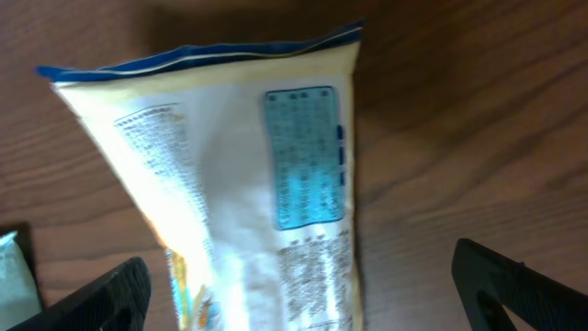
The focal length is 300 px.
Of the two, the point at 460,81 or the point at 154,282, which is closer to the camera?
the point at 460,81

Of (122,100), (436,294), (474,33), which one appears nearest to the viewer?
(122,100)

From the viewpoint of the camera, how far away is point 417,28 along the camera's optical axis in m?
0.144

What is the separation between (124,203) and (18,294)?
0.101 meters

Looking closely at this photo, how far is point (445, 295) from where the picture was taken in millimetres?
160

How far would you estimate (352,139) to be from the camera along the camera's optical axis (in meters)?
0.154

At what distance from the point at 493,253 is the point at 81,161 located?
0.714 feet

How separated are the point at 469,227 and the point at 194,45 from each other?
0.576ft

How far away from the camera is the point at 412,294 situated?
6.41 inches

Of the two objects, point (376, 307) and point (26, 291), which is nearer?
point (376, 307)

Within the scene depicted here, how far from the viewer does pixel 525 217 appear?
14.8 cm

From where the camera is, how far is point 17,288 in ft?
0.654

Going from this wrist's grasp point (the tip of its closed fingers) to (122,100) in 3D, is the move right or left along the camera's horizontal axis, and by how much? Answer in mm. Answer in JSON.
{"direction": "left", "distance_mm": 62}

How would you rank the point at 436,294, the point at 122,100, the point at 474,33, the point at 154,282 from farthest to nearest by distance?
the point at 154,282, the point at 436,294, the point at 474,33, the point at 122,100

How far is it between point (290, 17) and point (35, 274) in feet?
0.790

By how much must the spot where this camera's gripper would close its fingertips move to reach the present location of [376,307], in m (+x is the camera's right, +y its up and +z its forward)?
(0.048, -0.046, 0.072)

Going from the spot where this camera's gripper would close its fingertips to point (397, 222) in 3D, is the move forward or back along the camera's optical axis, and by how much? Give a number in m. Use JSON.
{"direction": "forward", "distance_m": 0.064}

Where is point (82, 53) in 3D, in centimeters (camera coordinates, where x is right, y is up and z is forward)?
(-12.5, 6.6, 17.7)

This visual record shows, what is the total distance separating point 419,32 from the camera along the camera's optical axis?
0.144 m

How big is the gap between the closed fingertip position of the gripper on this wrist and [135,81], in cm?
8.8

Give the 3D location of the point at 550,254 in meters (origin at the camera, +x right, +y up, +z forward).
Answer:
(0.130, -0.045, 0.148)

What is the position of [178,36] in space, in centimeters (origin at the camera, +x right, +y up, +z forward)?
(-6.3, 7.1, 16.5)

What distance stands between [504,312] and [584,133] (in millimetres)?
112

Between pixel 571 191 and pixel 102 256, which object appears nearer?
pixel 571 191

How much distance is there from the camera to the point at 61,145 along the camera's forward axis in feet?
0.617

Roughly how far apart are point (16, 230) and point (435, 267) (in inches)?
10.64

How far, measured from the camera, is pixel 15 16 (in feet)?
0.593
